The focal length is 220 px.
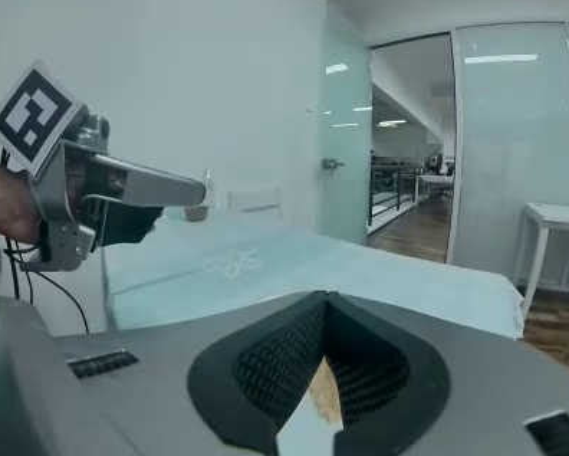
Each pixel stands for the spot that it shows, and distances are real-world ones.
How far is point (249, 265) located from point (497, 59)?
2.315m

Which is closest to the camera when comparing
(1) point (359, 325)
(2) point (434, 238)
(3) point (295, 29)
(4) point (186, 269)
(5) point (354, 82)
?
(1) point (359, 325)

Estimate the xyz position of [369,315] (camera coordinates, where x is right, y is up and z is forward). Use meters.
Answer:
(0.034, -0.038, 0.087)

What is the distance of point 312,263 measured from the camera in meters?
0.534

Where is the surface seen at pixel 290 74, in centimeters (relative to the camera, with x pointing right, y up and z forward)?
(0.8, 99.5, 119.8)

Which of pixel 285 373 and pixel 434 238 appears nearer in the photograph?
pixel 285 373

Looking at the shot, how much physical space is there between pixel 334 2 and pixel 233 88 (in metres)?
1.732

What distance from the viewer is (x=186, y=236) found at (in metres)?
0.723

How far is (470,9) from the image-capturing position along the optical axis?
843 millimetres

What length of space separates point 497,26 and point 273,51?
6.462 feet

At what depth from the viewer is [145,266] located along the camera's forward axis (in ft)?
1.679

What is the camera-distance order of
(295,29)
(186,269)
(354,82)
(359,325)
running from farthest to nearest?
(354,82), (295,29), (186,269), (359,325)

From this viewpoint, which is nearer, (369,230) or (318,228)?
(318,228)

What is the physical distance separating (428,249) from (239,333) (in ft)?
9.149

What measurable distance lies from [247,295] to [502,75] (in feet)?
7.457

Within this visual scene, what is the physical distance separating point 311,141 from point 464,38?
1.752 meters

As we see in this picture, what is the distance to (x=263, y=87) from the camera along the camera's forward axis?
43.77 inches

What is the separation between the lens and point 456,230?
1.574 m

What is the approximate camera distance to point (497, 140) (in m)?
1.123

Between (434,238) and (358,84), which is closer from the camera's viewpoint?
(358,84)

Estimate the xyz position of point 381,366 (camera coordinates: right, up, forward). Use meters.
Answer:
(0.034, -0.055, 0.075)

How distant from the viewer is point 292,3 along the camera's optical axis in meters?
1.024

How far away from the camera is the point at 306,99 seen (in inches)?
52.72
